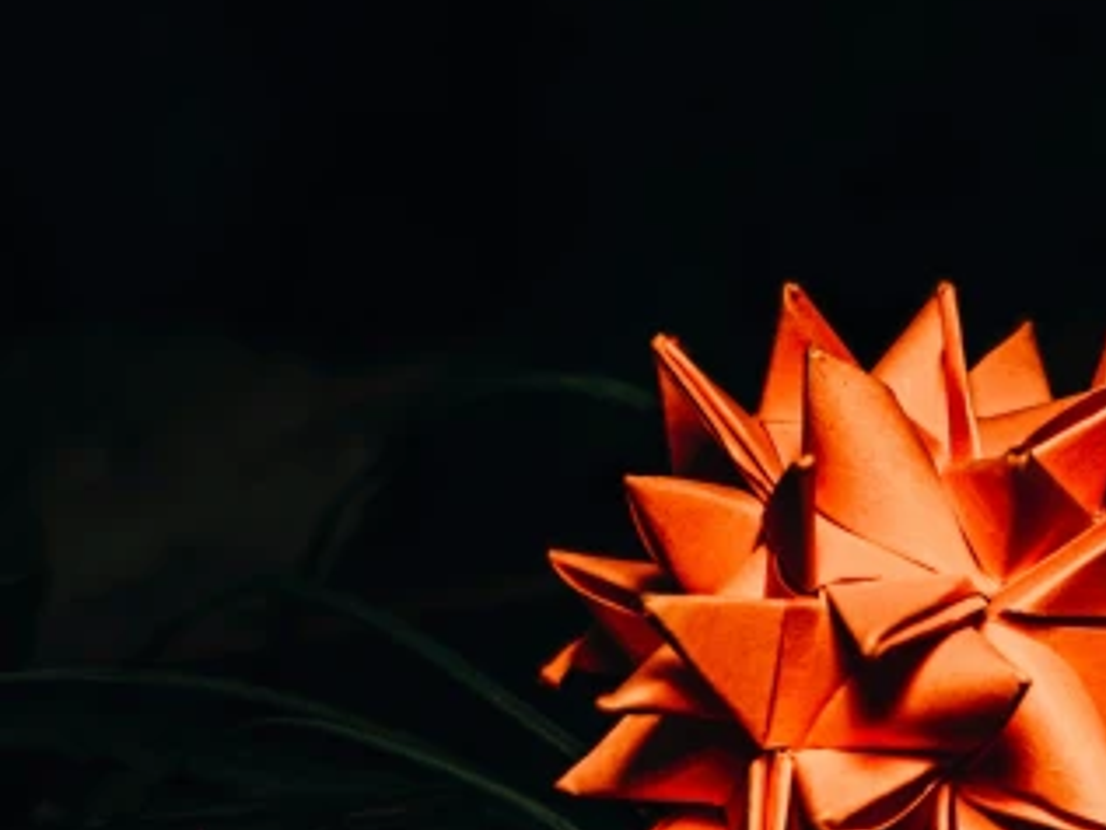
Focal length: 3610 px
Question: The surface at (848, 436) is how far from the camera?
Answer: 37.2 cm

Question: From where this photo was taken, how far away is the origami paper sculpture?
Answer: 35.9 cm

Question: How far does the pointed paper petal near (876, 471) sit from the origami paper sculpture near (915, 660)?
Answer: 2.4 cm

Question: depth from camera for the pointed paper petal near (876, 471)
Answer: 37.2 cm

